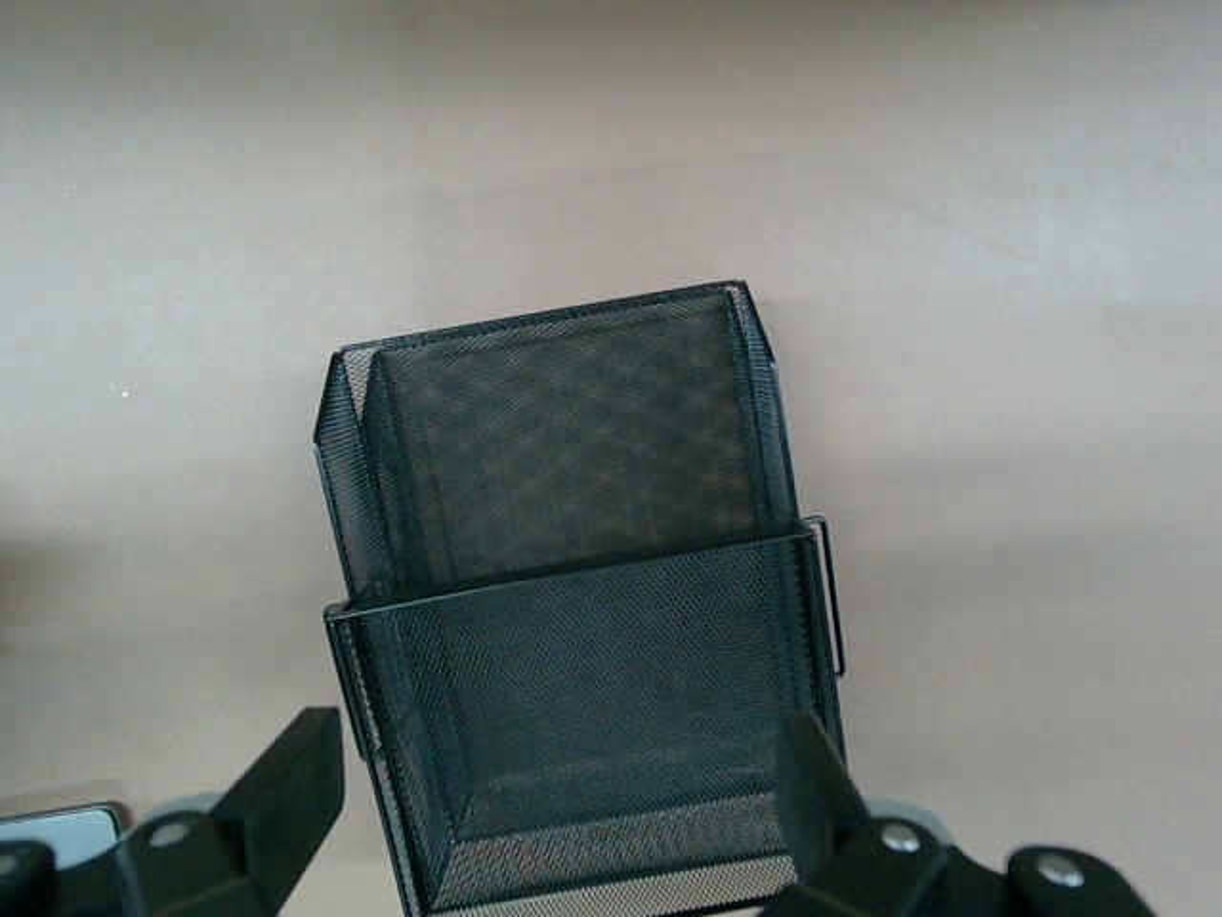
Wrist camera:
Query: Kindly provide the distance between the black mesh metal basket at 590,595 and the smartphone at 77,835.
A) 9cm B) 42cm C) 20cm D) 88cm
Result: B)
